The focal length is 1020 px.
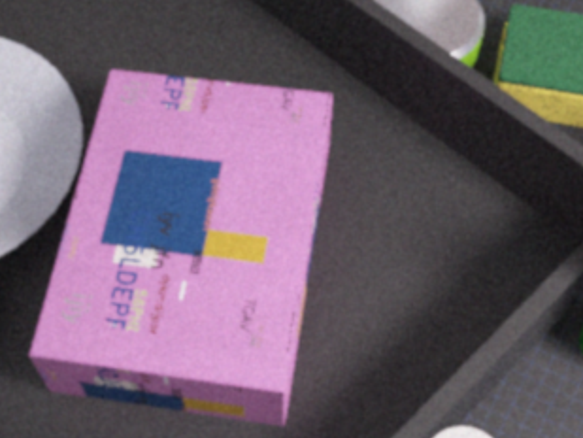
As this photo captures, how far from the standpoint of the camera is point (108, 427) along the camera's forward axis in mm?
619

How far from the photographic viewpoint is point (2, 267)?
0.676m

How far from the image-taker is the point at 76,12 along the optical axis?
789mm

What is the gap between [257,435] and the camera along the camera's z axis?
617mm

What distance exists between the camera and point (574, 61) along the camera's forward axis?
28.21 inches

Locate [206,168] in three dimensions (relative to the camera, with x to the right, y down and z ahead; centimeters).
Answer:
(-5.4, -3.1, 64.5)

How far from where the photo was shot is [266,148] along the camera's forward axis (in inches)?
25.71

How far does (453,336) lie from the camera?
651mm

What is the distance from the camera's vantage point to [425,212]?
0.698 m

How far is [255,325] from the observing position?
59.0 cm
